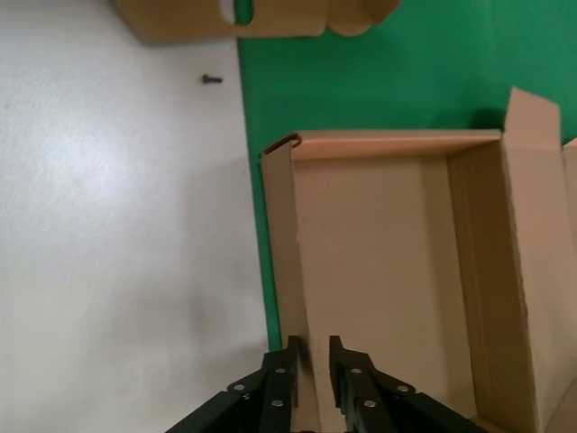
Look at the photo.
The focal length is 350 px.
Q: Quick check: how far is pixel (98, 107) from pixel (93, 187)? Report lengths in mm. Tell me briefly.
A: Between pixel (98, 107) and pixel (93, 187), the distance is 47 millimeters.
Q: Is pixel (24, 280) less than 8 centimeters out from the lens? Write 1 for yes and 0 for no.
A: 0
